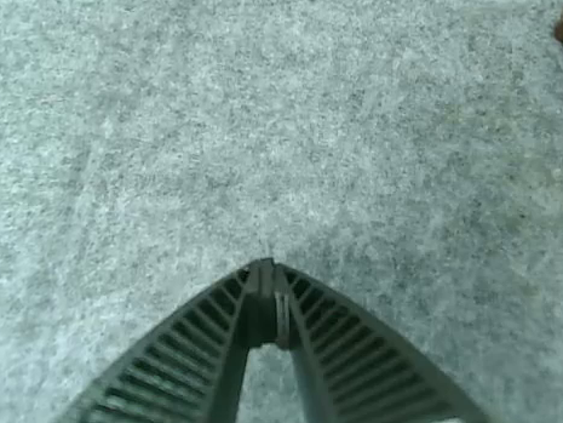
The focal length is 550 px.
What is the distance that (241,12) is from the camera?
187 millimetres

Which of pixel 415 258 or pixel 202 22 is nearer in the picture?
pixel 415 258

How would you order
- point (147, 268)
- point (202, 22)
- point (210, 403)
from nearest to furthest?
point (210, 403), point (147, 268), point (202, 22)

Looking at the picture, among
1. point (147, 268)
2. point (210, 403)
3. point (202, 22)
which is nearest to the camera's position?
point (210, 403)

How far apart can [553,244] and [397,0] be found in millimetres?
98

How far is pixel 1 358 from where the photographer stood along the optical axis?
15.6 centimetres

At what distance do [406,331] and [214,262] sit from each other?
0.059 m

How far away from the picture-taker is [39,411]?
0.152 m

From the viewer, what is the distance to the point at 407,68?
0.181 m

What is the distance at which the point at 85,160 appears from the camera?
0.172 meters

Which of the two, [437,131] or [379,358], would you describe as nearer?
[379,358]

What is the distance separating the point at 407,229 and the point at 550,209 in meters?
0.046

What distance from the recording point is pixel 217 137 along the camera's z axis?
0.175 metres

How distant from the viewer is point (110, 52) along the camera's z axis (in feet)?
0.599

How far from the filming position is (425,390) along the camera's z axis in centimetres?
8.7

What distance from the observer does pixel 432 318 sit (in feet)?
0.523

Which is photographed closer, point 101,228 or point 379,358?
point 379,358

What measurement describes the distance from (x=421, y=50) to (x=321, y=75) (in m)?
0.036

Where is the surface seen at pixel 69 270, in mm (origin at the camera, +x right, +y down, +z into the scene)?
(-61, 17, 163)

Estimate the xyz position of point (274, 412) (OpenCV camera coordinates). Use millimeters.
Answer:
(-2, 54, 152)

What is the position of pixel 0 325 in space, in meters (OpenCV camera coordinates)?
(-0.078, 0.031, 0.159)

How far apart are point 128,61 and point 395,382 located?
13.8 cm

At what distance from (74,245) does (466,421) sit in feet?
0.406
